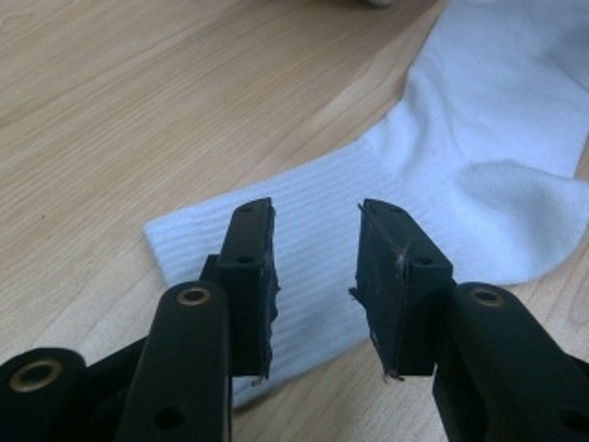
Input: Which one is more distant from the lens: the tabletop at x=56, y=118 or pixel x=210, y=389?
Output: The tabletop at x=56, y=118.
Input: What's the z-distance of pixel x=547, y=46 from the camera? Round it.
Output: 19 centimetres.
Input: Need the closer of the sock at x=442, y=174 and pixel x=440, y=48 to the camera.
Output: The sock at x=442, y=174.
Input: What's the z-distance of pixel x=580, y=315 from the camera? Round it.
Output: 14 centimetres.
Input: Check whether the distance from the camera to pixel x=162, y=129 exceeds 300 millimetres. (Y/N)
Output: N.
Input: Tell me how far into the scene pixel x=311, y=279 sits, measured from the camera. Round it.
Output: 14 centimetres.
